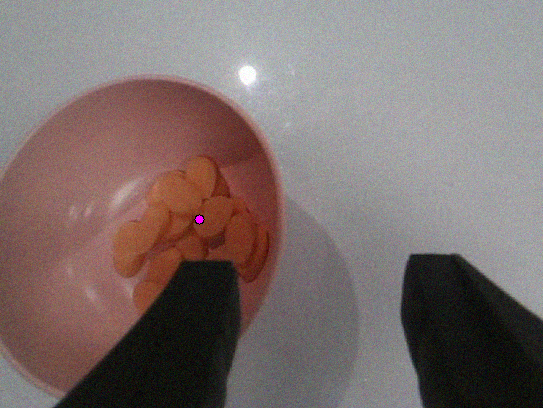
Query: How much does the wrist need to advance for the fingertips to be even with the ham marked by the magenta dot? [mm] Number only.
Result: 116
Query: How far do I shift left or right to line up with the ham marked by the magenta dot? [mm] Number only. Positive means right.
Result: -59
